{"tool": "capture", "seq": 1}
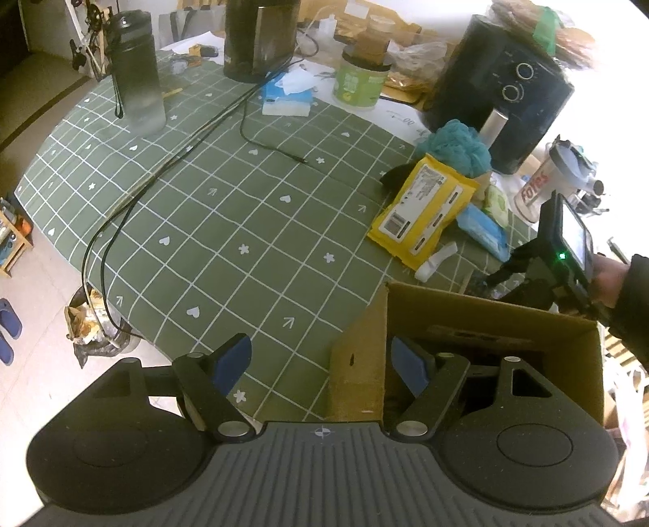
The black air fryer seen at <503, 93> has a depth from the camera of 37.8 cm.
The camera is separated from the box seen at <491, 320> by 21.6 cm.
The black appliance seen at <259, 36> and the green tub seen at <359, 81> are 21.1 cm apart.
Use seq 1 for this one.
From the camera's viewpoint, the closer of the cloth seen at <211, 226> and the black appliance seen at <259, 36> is the cloth.
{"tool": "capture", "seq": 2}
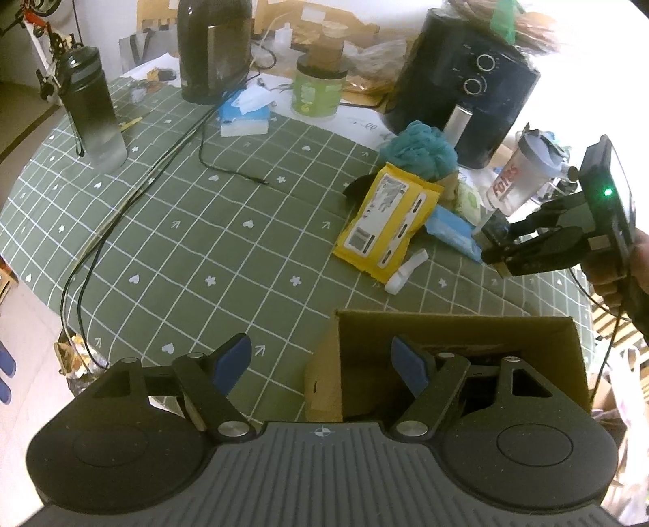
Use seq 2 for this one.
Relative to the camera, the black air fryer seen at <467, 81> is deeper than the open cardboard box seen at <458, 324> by 17.8 cm.
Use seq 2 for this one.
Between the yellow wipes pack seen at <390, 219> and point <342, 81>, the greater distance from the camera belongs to point <342, 81>.
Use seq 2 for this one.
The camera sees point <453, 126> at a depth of 42.4 cm.
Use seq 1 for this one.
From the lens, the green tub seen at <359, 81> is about 46.8 cm away.
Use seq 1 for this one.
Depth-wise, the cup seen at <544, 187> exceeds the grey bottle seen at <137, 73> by 10.5 cm.
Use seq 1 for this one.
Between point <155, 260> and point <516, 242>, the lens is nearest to point <155, 260>.
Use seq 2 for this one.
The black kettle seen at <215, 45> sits 41.0 cm from the camera.
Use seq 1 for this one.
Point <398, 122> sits 53.8 cm from the camera.
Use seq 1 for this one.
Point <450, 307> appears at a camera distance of 20.4 cm.
